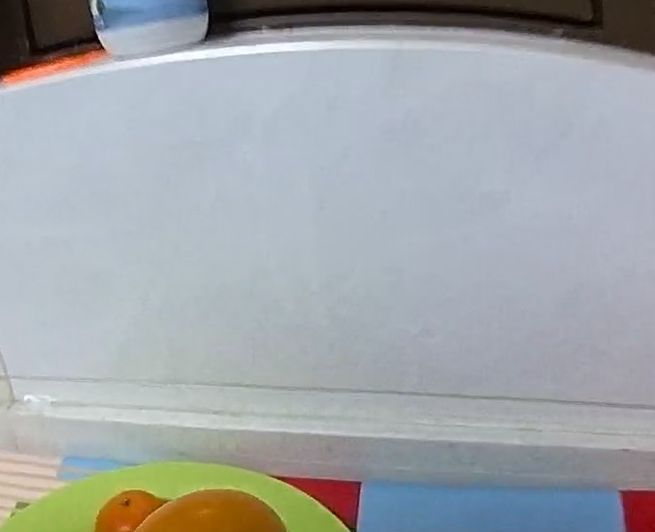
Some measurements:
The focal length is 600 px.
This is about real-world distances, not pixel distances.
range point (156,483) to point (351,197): 194 mm.
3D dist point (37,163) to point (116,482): 190 mm.
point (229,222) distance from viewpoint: 301 mm.
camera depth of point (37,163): 294 mm.
